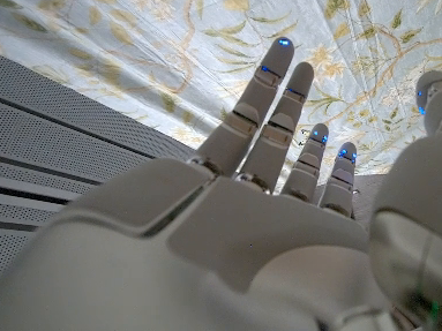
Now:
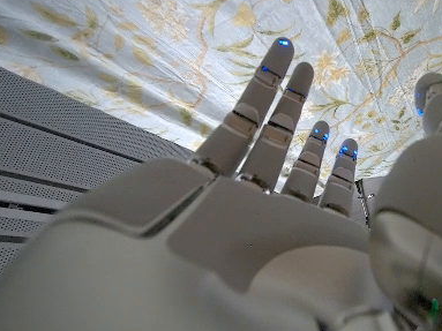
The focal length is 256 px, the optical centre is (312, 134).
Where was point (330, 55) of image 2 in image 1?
[326, 50]
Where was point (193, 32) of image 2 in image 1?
[179, 12]
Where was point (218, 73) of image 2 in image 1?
[205, 58]
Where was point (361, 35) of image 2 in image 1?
[360, 30]
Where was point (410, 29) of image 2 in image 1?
[410, 28]
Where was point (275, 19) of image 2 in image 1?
[270, 5]
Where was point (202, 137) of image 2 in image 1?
[185, 126]
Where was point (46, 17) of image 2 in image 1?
out of view
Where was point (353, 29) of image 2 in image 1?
[352, 24]
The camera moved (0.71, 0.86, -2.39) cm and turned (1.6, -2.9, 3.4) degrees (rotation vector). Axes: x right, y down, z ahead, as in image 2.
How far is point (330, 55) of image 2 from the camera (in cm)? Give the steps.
Match in image 1: (326, 50)
Lens distortion: small, but non-square pixels can throw off triangulation
Depth ~ 54.3 cm
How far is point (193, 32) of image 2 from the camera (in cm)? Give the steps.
Match in image 1: (179, 12)
Lens distortion: small, but non-square pixels can throw off triangulation
Depth ~ 45.7 cm
